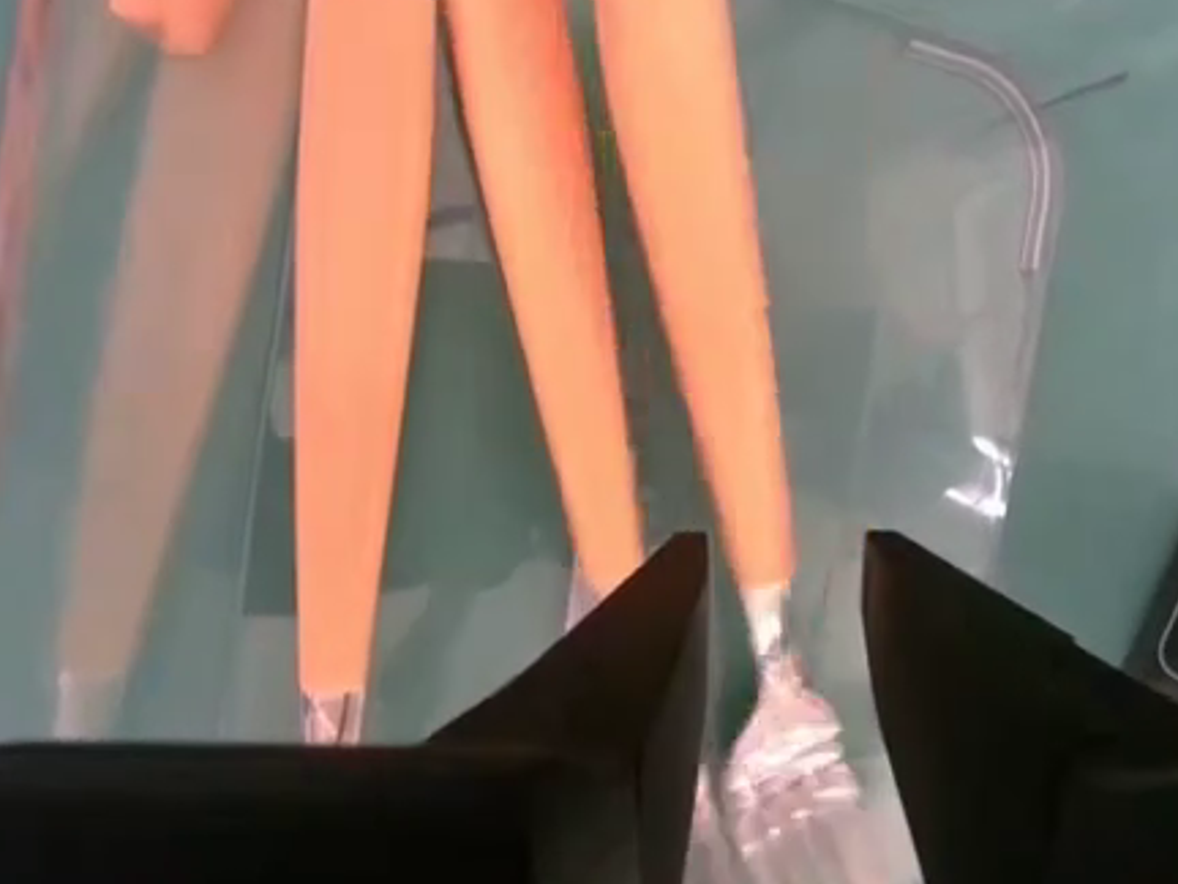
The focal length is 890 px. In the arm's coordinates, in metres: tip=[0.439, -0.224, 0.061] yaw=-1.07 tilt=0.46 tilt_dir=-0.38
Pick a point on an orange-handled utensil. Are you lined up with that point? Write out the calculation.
Orange-handled utensil: pixel (369, 31)
Spot straight below the gripper: (643, 497)
Error right in the image ≈ -0.046 m
Error up in the image ≈ 0.076 m
Image right, in the arm's axes = (cos(yaw), sin(yaw)) = (cos(-1.07), sin(-1.07)) = (0.480, -0.877)
Image up, in the arm's axes = (-sin(yaw), cos(yaw)) = (0.877, 0.480)
Move = error right * image right + error up * image up = -0.046 * (0.480, -0.877) + 0.076 * (0.877, 0.480) = (0.045, 0.077) m
New position = tip + move = (0.439, -0.224) + (0.045, 0.077) = (0.484, -0.147) m
Length of the move = sqrt(0.045^2 + 0.077^2) = 0.089 m
Lined up (within 0.02 m)? 0.089 >= 0.02, so no
